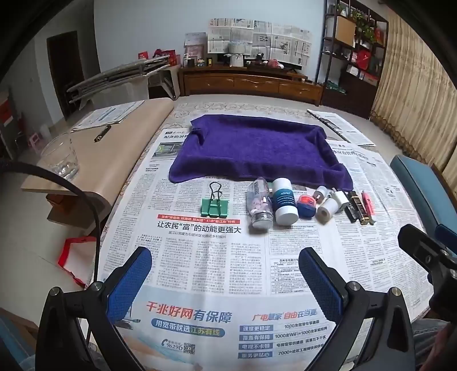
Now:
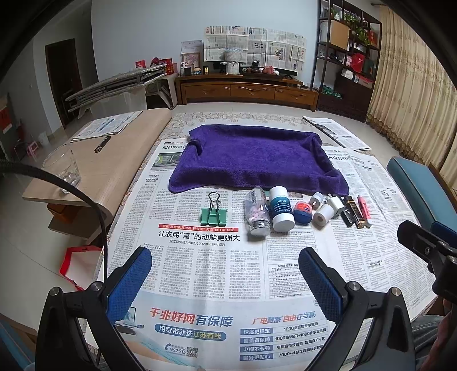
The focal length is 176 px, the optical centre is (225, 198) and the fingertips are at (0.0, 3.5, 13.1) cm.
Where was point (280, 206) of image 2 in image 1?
[284, 199]
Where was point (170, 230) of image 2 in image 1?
[169, 221]
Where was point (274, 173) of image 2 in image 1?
[278, 164]
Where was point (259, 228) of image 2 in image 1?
[262, 220]
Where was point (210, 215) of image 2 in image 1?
[211, 205]
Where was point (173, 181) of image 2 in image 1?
[174, 170]
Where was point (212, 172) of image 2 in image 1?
[214, 162]
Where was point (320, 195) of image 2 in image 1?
[325, 188]
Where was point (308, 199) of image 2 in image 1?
[312, 193]
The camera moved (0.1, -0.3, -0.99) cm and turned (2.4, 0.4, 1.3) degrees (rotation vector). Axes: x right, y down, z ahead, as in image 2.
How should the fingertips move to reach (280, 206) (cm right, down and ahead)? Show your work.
In image 1: (284, 199)
Lens distortion: small
Corrected for the turn = (284, 199) rotated by (-2.4, -0.4, -1.3) degrees = (283, 205)
Parallax in x = 283 - 280 = 3 px, too small to triangulate
Estimated depth ≈ 26.8 cm
Right of the camera ≈ 8.7 cm
Down from the camera ≈ 1.3 cm
From the fingertips = (right, down, depth) - fingertips = (8.7, 1.3, 26.8) - (0.0, 3.5, 13.1) = (8.7, -2.2, 13.7) cm
If I closed now, would that point be between the fingertips? no
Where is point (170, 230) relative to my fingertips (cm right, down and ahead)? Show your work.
In image 1: (169, 221)
Lens distortion: small
Corrected for the turn = (169, 221) rotated by (-2.4, -0.4, -1.3) degrees = (168, 230)
Parallax in x = 168 - 170 = -2 px, too small to triangulate
Estimated depth ≈ 27.4 cm
Right of the camera ≈ -9.1 cm
Down from the camera ≈ 5.3 cm
From the fingertips = (right, down, depth) - fingertips = (-9.1, 5.3, 27.4) - (0.0, 3.5, 13.1) = (-9.1, 1.8, 14.3) cm
If I closed now, would that point be between the fingertips? no
